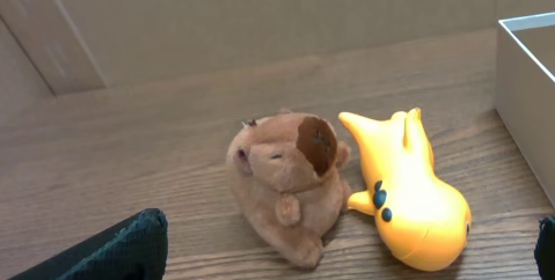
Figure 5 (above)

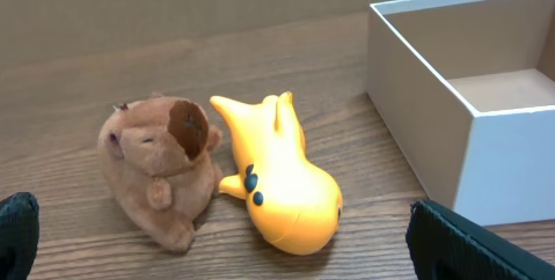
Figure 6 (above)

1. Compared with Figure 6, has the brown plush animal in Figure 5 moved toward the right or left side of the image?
Right.
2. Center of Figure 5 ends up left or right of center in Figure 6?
Left.
